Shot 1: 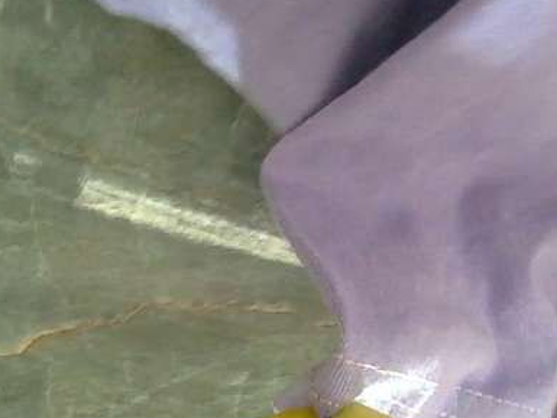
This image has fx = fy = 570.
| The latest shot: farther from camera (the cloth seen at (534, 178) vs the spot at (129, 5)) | The cloth seen at (534, 178) |
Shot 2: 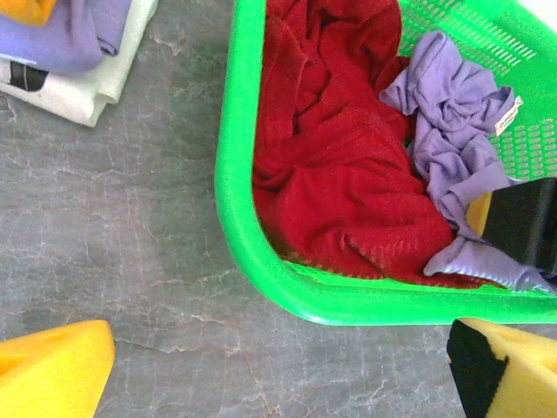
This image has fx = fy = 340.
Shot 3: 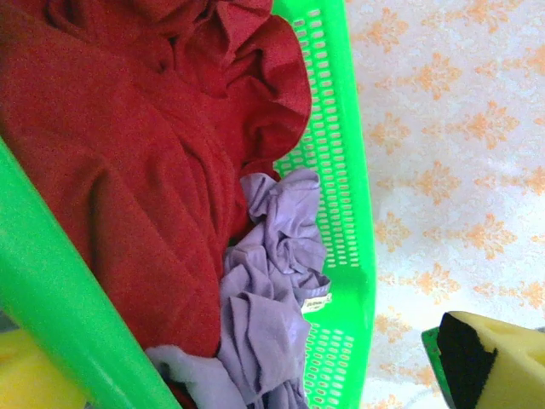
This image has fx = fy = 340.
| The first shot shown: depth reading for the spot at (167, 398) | 171 mm |
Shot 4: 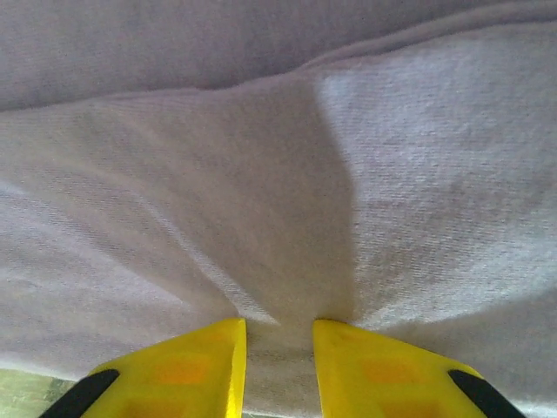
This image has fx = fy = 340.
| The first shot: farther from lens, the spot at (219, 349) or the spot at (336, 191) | The spot at (219, 349) |
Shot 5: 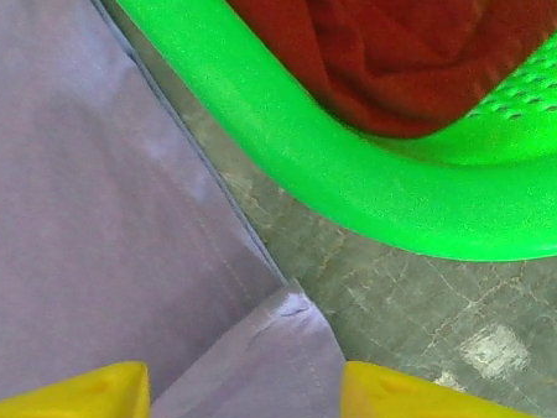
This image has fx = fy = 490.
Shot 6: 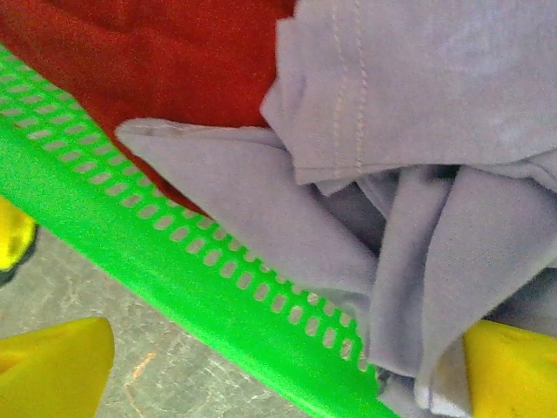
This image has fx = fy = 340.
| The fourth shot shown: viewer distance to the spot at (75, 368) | 134 mm |
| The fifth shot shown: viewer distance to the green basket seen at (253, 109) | 99 mm |
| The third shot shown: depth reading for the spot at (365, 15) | 476 mm |
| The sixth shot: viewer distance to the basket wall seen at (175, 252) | 119 mm |
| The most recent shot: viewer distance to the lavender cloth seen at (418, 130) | 92 mm |
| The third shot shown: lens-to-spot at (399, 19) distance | 456 mm |
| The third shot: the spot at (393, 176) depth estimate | 477 mm |
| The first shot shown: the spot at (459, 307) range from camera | 146 mm |
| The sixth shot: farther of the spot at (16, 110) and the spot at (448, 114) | The spot at (16, 110) |
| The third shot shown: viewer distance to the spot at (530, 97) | 396 mm |
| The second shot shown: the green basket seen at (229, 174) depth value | 148 mm |
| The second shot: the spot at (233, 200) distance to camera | 147 mm |
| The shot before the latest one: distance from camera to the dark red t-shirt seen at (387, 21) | 166 mm |
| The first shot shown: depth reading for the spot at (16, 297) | 140 mm |
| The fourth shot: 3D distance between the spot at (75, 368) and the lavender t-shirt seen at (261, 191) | 121 mm |
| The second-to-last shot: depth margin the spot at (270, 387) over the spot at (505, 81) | 26 mm |
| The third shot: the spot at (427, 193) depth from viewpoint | 459 mm |
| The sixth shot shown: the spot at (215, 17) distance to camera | 113 mm |
